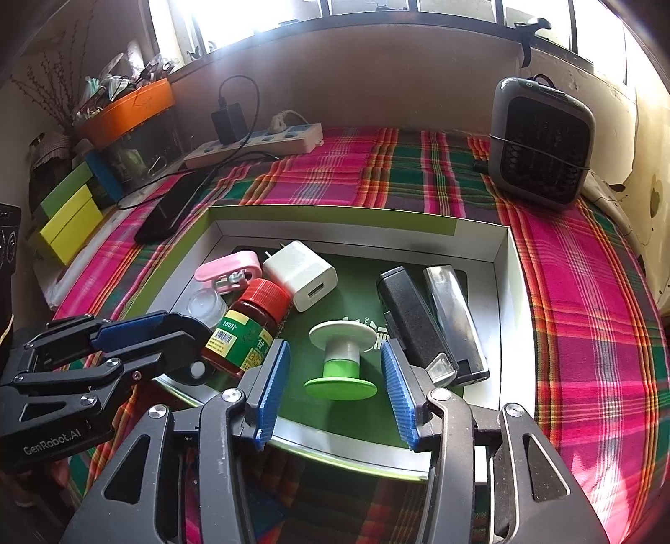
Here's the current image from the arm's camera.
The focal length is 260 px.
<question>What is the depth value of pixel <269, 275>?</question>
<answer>16.4 cm</answer>
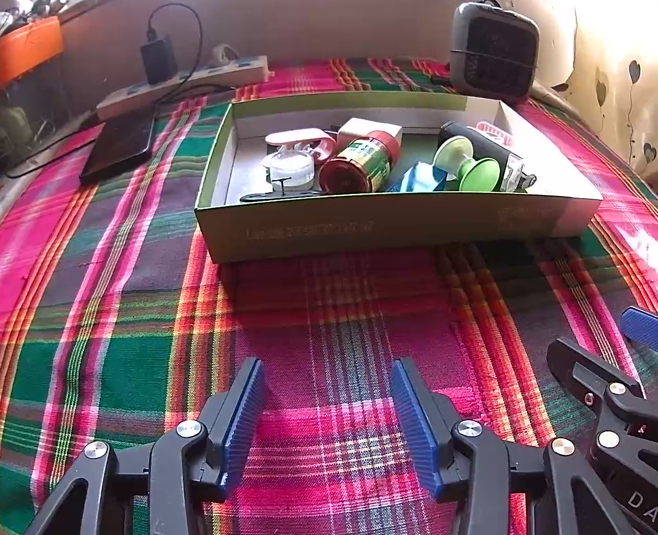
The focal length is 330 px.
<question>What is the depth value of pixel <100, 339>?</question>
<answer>13.1 cm</answer>
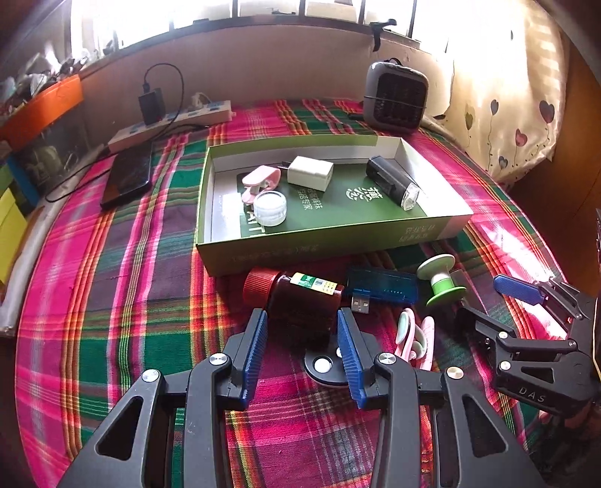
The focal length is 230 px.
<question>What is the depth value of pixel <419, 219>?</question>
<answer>16.0 cm</answer>
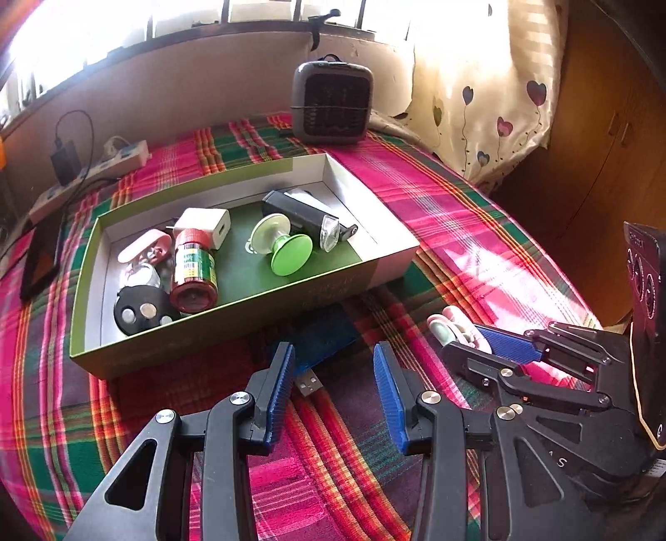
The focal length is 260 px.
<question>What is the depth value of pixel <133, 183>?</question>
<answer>24.8 cm</answer>
